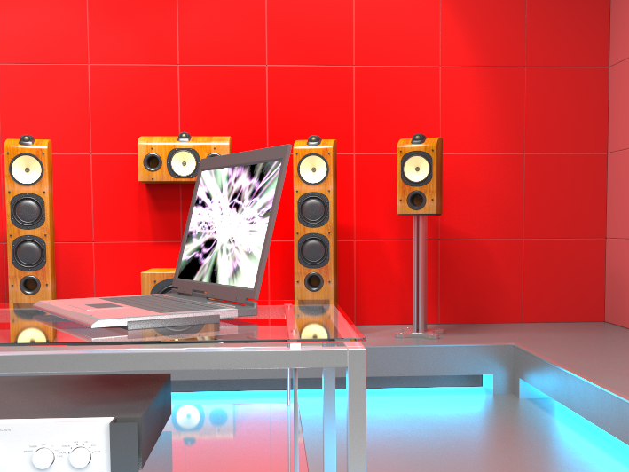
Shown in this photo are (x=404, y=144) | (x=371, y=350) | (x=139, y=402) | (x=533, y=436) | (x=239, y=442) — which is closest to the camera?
(x=139, y=402)

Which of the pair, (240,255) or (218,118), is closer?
(240,255)

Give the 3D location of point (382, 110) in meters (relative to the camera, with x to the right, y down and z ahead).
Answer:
(0.39, -0.72, 4.58)

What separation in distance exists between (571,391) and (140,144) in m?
2.55

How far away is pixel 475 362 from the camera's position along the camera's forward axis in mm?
3831

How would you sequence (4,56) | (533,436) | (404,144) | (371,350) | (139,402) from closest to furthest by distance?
(139,402) → (533,436) → (371,350) → (404,144) → (4,56)

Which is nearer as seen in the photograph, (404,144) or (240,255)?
(240,255)

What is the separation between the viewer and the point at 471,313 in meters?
4.63

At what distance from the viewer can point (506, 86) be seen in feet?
15.1

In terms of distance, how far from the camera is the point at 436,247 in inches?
181

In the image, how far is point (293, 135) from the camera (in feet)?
14.9

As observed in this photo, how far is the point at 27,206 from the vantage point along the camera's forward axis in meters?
3.93

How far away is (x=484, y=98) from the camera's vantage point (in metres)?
4.61

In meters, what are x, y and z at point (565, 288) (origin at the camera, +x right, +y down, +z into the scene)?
(1.49, 0.31, 4.65)

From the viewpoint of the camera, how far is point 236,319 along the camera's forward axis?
4.16ft

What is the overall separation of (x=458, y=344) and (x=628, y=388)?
3.66ft

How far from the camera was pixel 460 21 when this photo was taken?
4600 millimetres

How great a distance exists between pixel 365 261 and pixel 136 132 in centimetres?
150

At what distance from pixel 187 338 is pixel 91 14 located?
384cm

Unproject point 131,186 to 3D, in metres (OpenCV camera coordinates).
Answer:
(-1.04, -0.28, 4.51)

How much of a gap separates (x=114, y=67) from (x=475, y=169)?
214 cm

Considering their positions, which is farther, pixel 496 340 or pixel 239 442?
pixel 496 340

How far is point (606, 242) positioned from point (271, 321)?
387 centimetres
